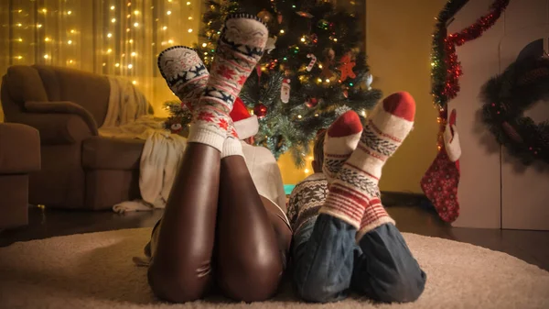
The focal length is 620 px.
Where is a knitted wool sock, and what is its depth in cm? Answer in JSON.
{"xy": [228, 78], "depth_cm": 135.0}
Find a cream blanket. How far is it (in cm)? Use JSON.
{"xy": [154, 148], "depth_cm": 300.5}
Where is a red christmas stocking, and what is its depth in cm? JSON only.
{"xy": [445, 175], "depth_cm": 246.4}
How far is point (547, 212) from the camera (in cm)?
230.3
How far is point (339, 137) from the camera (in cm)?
137.1
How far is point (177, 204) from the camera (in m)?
1.30
